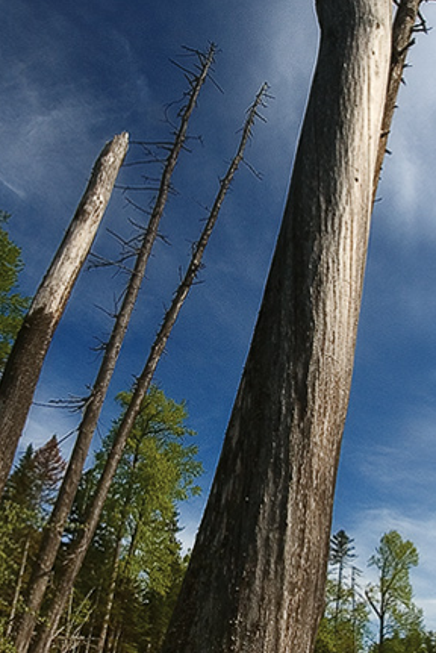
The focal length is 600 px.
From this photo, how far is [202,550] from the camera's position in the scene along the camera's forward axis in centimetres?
247

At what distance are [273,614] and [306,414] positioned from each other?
836 mm

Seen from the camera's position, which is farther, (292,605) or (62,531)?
(62,531)

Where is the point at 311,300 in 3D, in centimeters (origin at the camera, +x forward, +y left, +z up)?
(285, -44, 12)

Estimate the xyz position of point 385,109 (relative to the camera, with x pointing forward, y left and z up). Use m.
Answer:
(3.98, -1.10, 1.41)

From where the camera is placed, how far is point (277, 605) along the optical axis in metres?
2.33

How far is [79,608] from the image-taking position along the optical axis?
356 inches

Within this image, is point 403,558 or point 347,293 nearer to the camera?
point 347,293

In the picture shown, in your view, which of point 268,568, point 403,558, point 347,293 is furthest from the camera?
point 403,558

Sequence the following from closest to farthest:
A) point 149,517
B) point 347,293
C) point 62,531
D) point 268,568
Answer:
point 268,568, point 347,293, point 62,531, point 149,517

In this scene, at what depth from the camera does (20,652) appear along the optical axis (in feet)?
27.6

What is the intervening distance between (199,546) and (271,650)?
50 cm

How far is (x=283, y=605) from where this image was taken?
7.67 feet

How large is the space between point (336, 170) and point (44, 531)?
8304 millimetres

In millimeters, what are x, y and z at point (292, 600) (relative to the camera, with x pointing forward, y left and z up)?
(2374, -305, -1120)

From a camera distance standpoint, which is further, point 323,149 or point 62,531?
point 62,531

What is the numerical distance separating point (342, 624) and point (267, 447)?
3055 centimetres

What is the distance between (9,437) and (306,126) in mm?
6087

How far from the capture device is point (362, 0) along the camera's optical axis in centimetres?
359

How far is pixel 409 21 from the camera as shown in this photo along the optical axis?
4.33 metres

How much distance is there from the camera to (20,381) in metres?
8.16

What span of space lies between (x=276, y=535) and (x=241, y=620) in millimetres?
352

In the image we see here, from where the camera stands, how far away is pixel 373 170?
3362 mm
